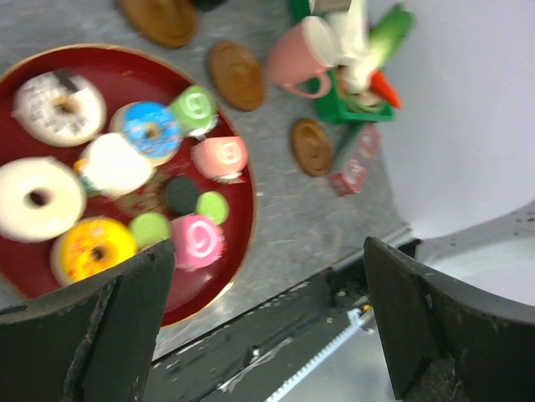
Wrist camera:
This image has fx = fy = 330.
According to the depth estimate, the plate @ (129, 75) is 0.37 metres from the camera.
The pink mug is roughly 0.10 metres across.
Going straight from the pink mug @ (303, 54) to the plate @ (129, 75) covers 0.26 metres.
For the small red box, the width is 0.07 metres.
